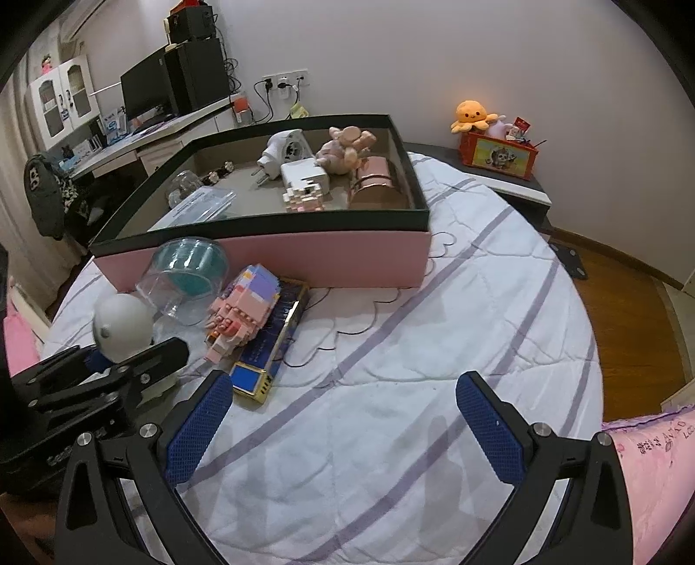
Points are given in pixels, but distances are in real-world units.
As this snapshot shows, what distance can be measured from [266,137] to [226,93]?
1150 millimetres

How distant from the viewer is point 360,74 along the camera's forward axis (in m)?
0.91

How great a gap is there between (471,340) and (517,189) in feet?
3.43

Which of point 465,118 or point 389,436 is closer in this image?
point 389,436

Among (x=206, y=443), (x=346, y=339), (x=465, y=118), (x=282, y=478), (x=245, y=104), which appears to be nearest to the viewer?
(x=206, y=443)

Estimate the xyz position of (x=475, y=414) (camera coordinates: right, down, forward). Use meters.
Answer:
(0.052, 0.046, 0.089)

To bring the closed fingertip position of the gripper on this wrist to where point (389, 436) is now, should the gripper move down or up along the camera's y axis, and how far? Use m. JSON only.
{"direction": "down", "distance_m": 0.031}

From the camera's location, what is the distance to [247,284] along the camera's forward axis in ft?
0.45

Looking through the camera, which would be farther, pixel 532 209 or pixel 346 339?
pixel 532 209

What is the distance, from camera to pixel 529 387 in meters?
0.12

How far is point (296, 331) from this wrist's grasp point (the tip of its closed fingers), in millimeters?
47

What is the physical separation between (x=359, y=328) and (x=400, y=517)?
10.9 cm

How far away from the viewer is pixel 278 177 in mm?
284

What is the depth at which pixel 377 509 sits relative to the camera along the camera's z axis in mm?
95

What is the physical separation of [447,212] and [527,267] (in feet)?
0.29

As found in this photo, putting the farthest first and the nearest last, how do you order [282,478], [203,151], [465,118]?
[465,118], [203,151], [282,478]

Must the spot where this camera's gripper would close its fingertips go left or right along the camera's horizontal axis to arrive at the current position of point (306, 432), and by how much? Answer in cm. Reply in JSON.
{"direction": "left", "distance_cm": 1.9}

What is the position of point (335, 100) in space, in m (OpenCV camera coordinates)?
(-0.033, -0.951, 1.035)

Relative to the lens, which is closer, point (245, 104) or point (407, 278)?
point (407, 278)

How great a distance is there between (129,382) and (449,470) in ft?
0.53

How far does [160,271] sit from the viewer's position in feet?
0.46

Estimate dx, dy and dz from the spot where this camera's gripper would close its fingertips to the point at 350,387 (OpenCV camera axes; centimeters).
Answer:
(0.3, 1.1, 0.7)

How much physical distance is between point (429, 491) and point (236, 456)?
9.8cm

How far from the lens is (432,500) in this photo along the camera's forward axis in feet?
0.31

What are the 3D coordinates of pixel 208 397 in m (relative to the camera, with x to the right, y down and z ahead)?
(-0.050, 0.037, 0.086)

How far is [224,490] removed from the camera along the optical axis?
0.10 m

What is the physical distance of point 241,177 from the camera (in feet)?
0.97
